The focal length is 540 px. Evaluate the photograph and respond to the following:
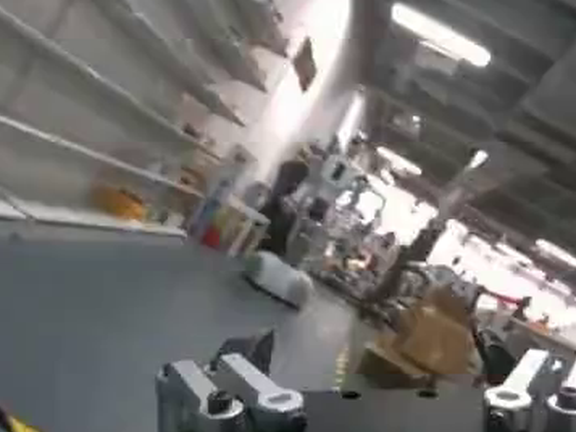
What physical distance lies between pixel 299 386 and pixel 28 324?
4.307ft

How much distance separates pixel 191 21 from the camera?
126.93 inches

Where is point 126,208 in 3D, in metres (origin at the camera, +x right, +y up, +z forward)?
(-1.004, 0.044, 3.524)

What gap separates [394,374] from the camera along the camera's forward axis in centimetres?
348.5

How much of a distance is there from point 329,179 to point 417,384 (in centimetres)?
206.2

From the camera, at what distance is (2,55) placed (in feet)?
7.21

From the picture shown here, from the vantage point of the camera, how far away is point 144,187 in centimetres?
379.1

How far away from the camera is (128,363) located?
1.80 meters

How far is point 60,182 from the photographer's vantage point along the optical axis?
9.625 ft

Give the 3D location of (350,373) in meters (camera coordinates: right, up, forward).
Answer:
(0.426, -1.050, 3.542)

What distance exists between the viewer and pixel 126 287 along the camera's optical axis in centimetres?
268.4

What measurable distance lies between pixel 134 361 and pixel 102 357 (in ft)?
0.39

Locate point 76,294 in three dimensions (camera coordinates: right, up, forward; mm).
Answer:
(-821, -308, 2212)

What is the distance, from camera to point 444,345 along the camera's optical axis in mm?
3430

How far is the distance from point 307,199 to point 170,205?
4.234 feet

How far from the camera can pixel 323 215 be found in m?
4.92
